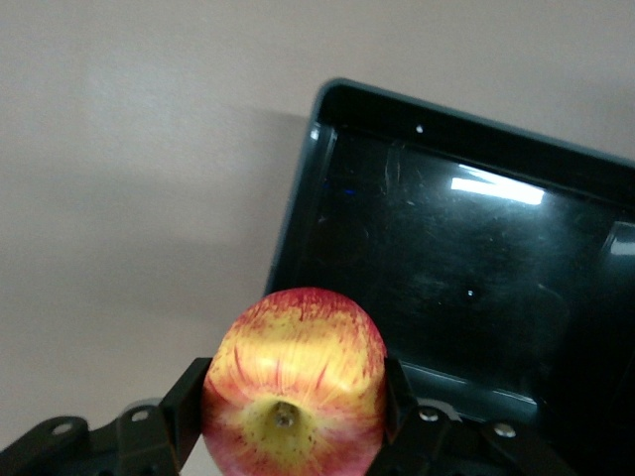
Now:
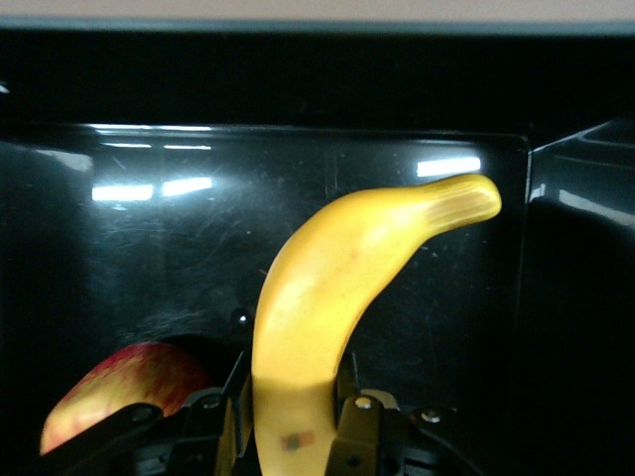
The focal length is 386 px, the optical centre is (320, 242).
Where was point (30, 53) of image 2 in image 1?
[488, 134]
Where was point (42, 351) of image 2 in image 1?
[324, 282]
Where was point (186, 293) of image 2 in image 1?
[436, 267]
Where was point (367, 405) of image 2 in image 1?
on the gripper
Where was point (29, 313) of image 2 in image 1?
[323, 255]
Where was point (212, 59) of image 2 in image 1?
[583, 162]
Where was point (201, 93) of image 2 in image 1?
[530, 161]
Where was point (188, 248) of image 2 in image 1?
[447, 239]
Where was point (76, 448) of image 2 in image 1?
on the gripper
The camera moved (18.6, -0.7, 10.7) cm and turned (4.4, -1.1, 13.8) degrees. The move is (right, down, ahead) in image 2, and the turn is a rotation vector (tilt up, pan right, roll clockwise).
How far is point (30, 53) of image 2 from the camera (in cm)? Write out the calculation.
Same point in image 1: (488, 134)
Lens distortion: small
Corrected for the turn = (488, 134) rotated by (-4.4, 1.1, -13.8) degrees = (466, 127)
Disparity in x = 466 - 30 = 436 px
Pixels from centre = 466 - 320 = 146 px
Depth = (focal length * move right - pixels from centre * move ahead) / disparity = (386 * 18.6 - 146 * 10.7) / 436 = (7179.6 - 1562.2) / 436 = 5617.4 / 436 = 12.9 cm
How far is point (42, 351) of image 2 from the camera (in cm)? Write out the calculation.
Same point in image 1: (324, 282)
Lens distortion: small
Corrected for the turn = (324, 282) rotated by (-4.4, 1.1, -13.8) degrees = (345, 309)
Disparity in x = 345 - 42 = 303 px
Pixels from centre = 345 - 320 = 25 px
Depth = (focal length * move right - pixels from centre * move ahead) / disparity = (386 * 18.6 - 25 * 10.7) / 303 = (7179.6 - 267.5) / 303 = 6912.1 / 303 = 22.8 cm
